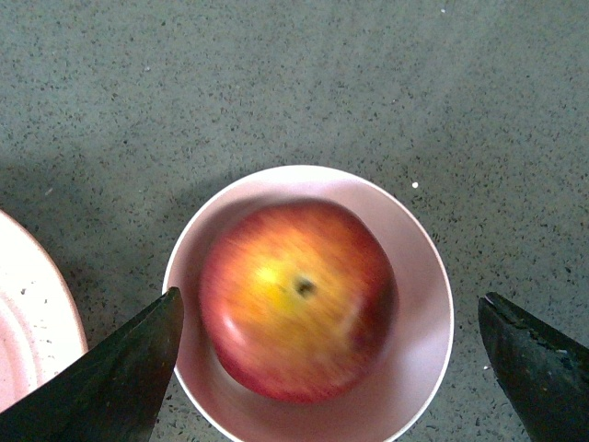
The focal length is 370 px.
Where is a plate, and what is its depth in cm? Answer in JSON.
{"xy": [41, 331], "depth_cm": 15.9}
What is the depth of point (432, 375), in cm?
13.5
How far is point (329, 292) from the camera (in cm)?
11.6
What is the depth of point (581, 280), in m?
0.218
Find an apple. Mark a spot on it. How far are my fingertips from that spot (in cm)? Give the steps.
Where the fingertips would meet: pixel (326, 303), depth ~ 10.2 cm
Apple: pixel (297, 290), depth ~ 11.5 cm
Forward = object depth - fingertip depth = 11.5 - 10.2 = 1.3 cm
Right of the fingertips ~ -0.8 cm
Down from the fingertips ~ -0.1 cm
Straight-line distance = sqrt(forward**2 + right**2 + down**2) = sqrt(1.3**2 + (-0.8)**2 + (-0.1)**2) = 1.5 cm
